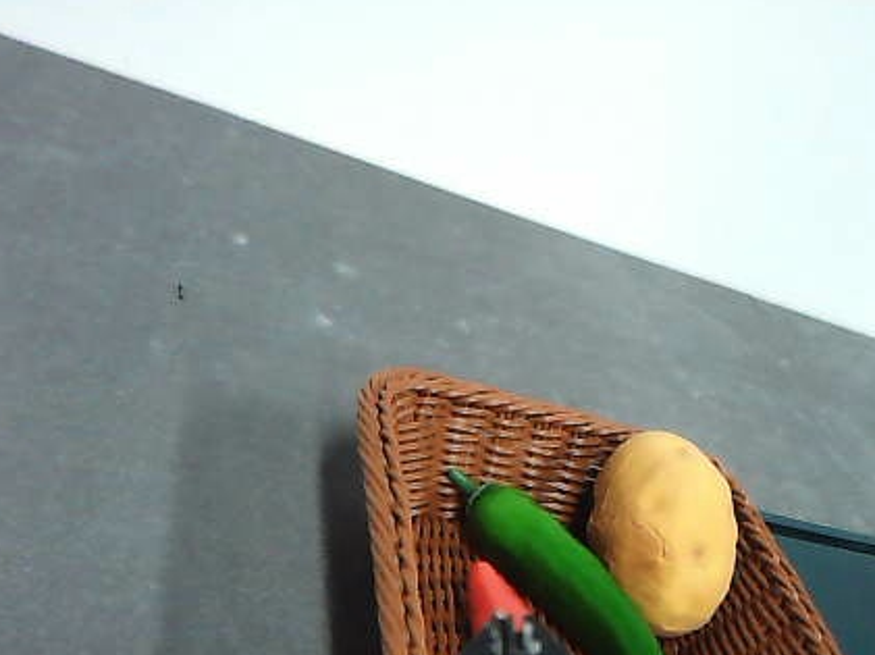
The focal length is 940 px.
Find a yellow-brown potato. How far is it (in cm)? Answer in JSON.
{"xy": [664, 529], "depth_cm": 38.7}
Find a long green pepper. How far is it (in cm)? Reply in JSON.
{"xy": [572, 591], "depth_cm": 38.1}
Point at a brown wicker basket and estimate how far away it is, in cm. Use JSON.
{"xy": [406, 560], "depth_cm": 30.5}
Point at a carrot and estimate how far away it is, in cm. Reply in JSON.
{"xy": [495, 591], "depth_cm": 36.0}
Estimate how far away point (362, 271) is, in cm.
58.8
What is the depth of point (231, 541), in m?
0.37
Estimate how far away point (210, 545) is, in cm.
36.0
